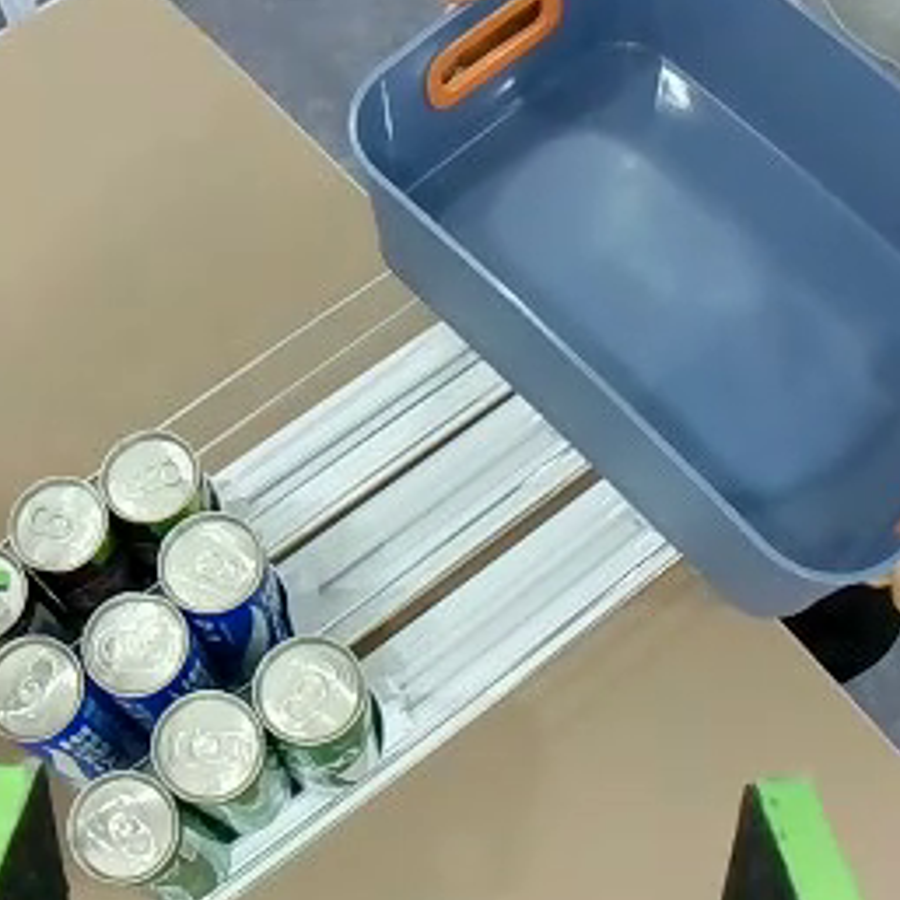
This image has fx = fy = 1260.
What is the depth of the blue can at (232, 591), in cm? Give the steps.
Actual span ≈ 4.7 cm
Edges: (189, 618), (273, 568)
Span in the image = sqrt((273 - 189)^2 + (618 - 568)^2) = 98 px
Distance from the camera = focal length * actual span / span in the image = 1260 * 4.7 / 98 = 60.4 cm
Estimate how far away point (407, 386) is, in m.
0.782
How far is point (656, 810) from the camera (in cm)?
66.7
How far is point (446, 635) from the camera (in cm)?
71.1
